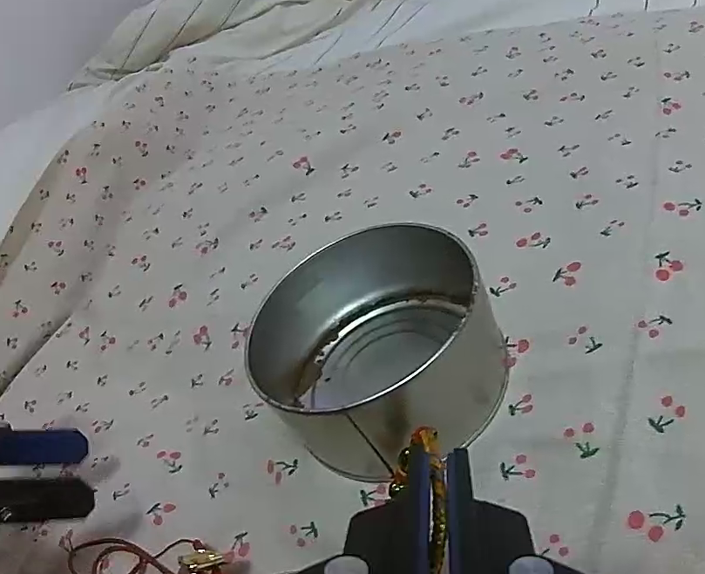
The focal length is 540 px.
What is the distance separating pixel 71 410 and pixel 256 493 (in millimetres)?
202

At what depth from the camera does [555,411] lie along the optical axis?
18.2 cm

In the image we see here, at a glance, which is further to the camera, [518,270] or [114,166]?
[114,166]

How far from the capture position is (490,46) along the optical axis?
446 millimetres

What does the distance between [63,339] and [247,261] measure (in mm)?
194

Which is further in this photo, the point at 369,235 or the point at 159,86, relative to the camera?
the point at 159,86

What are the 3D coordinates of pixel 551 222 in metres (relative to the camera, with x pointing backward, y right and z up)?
(-0.257, 0.099, 0.034)

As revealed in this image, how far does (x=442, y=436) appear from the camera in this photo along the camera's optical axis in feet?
0.600

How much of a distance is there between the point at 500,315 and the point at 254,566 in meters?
0.152

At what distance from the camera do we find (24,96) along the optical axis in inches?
28.06

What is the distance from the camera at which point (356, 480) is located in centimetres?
20.5

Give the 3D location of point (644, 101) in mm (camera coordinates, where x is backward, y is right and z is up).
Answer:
(-297, 184, 126)

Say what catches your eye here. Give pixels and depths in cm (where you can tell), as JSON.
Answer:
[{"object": "tin", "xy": [380, 349], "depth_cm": 24.3}, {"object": "braided cord bracelet", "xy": [434, 502]}]

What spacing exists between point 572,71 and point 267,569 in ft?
1.241

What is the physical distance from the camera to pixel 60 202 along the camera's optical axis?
472 millimetres

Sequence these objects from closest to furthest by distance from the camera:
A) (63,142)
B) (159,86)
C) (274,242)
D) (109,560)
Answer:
(109,560)
(274,242)
(63,142)
(159,86)

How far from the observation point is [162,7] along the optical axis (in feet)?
2.349

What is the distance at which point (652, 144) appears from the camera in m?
0.263
